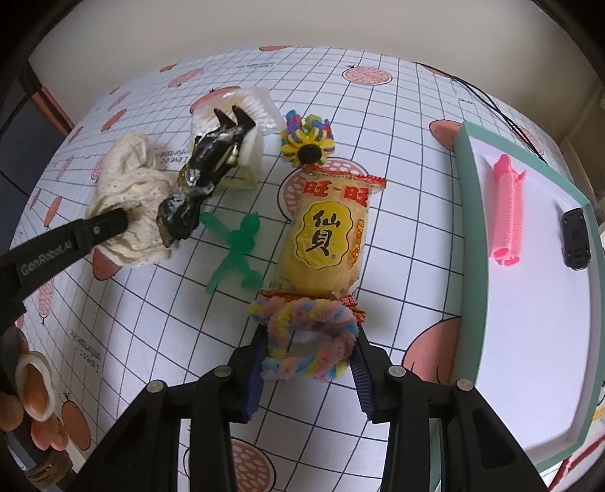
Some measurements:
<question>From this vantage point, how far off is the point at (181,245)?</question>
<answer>16 cm.</answer>
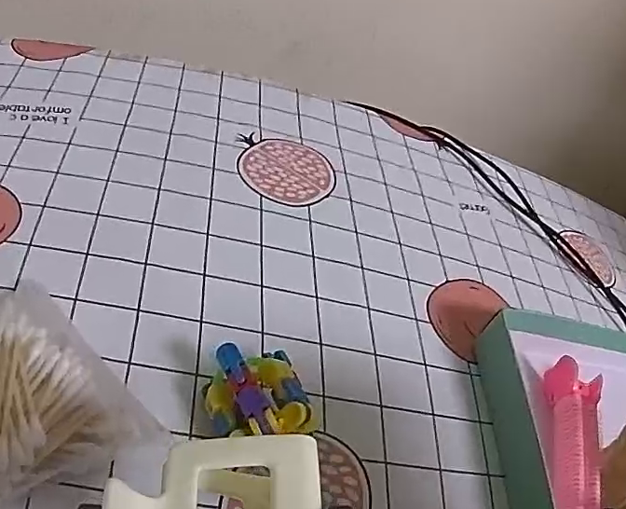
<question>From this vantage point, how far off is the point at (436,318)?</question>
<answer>32 cm.</answer>
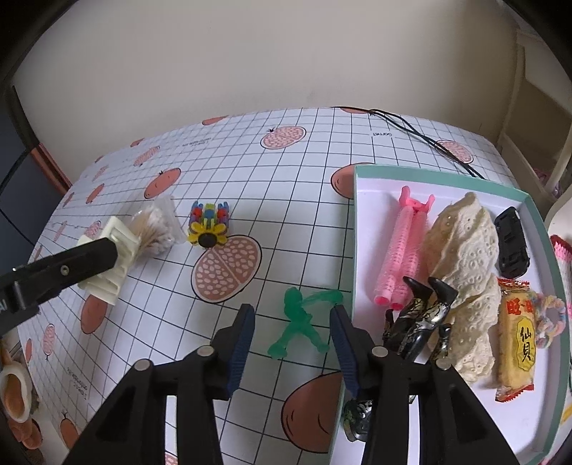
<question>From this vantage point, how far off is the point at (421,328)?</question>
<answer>9 cm.</answer>
